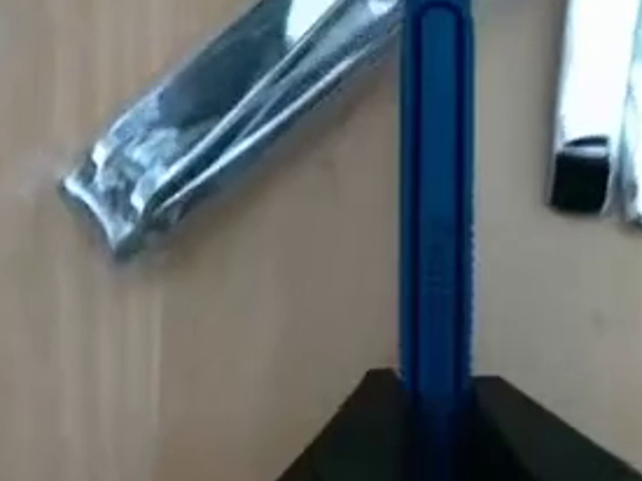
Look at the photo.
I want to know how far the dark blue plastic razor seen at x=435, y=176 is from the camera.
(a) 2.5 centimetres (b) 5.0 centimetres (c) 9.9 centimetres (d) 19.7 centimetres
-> c
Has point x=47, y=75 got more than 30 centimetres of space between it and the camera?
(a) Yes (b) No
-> b
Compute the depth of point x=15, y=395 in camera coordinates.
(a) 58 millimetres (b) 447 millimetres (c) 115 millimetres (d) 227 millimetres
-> c
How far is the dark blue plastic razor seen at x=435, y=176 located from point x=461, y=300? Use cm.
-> 1.7 centimetres.
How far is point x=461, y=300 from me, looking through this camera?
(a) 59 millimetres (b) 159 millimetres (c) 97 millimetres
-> c
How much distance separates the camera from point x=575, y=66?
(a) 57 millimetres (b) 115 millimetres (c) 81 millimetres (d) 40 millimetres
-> b
